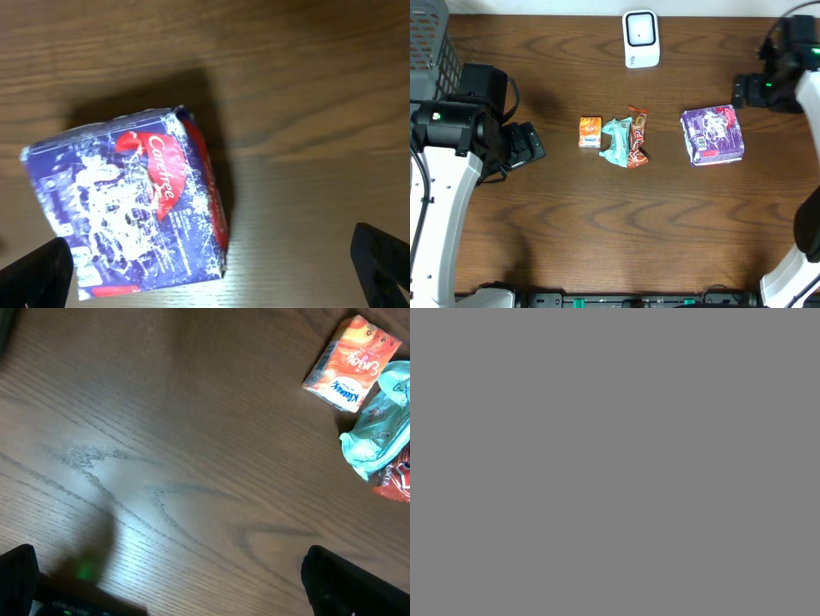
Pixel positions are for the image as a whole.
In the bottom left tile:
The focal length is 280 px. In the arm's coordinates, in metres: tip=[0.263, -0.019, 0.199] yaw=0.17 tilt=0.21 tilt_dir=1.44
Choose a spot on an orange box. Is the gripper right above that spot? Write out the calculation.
Orange box: pixel (352, 360)
Going straight down, the gripper lands at: (155, 442)
Gap right in the picture ~ 0.181 m
Gap up in the picture ~ 0.085 m
Picture right, in the arm's axes = (cos(yaw), sin(yaw)) = (cos(0.17), sin(0.17)) = (0.986, 0.169)
Picture up, in the arm's axes = (-sin(yaw), cos(yaw)) = (-0.169, 0.986)
Move = gap right * picture right + gap up * picture up = 0.181 * (0.986, 0.169) + 0.085 * (-0.169, 0.986) = (0.164, 0.114) m
Goal = tip + move = (0.263, -0.019) + (0.164, 0.114) = (0.427, 0.095) m
Length of the move = sqrt(0.164**2 + 0.114**2) = 0.200 m
Lined up (within 0.02 m)? 0.200 >= 0.02, so no
